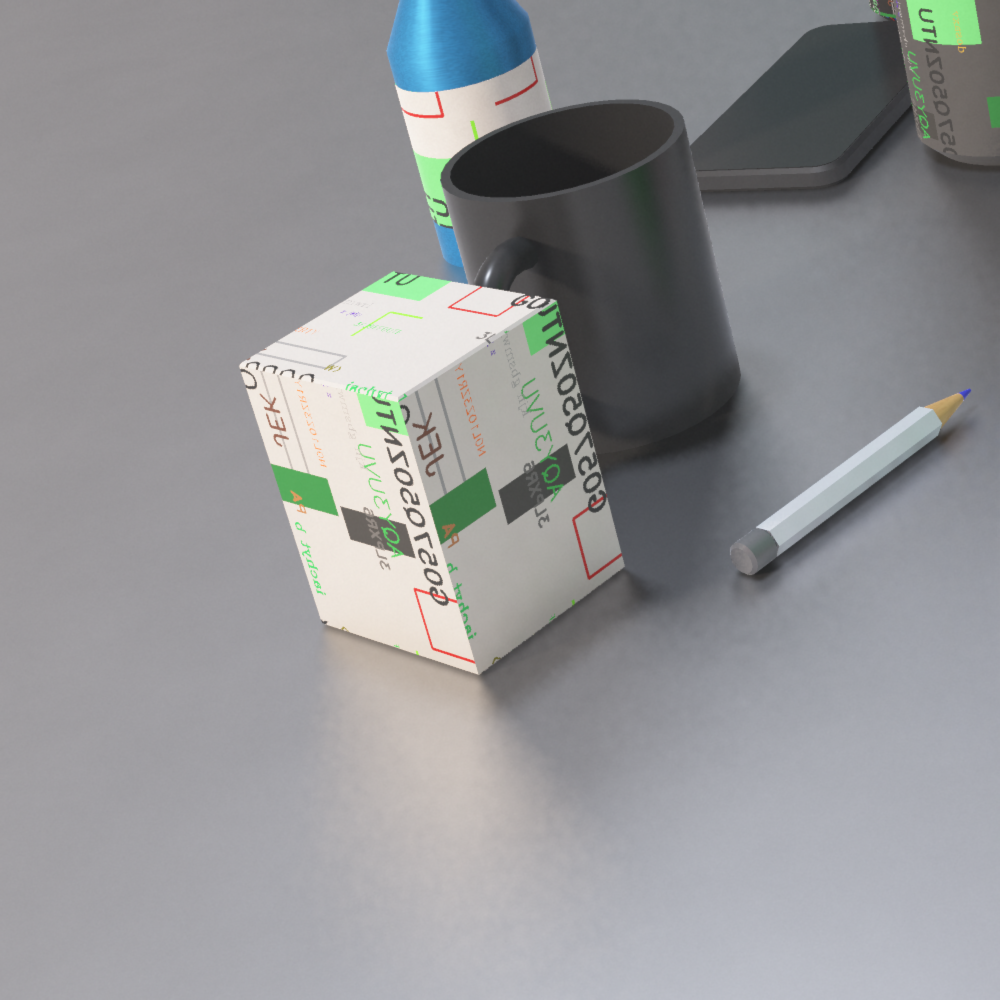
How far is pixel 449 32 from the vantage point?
870 millimetres

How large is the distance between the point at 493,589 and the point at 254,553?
4.66 inches

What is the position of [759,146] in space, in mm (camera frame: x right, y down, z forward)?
(92, -126, 922)

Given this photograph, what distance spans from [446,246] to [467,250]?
6.58 inches

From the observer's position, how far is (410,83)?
88.2cm

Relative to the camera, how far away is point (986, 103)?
0.86m

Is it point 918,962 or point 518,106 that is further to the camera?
point 518,106

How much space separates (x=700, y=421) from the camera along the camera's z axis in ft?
2.49

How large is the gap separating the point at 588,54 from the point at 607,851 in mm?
572

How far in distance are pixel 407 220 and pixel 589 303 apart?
245 mm

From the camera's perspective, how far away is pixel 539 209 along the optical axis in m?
0.72

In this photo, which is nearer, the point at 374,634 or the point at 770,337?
the point at 374,634

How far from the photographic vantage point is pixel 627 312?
737mm

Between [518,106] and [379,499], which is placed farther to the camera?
[518,106]

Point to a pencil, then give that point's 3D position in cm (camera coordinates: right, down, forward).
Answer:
[842,485], at (9.1, -0.4, 69.0)

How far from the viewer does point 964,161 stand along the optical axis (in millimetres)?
882

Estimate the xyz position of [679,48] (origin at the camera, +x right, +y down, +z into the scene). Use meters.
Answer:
(0.074, -0.186, 1.066)

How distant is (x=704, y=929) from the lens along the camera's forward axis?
549mm

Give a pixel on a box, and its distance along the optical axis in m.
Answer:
(436, 466), 0.639 m
